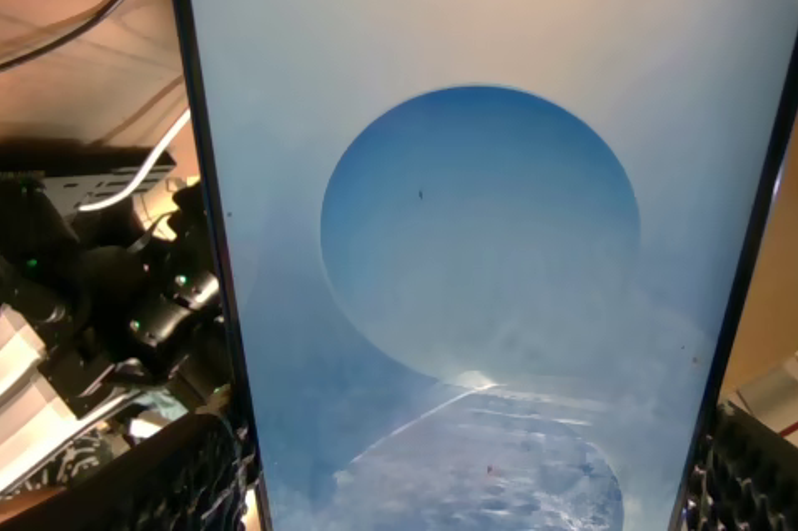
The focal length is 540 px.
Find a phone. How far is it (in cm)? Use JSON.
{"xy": [494, 102], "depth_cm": 7.3}
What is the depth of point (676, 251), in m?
0.08
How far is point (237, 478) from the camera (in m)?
0.10
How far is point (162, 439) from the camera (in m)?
0.07
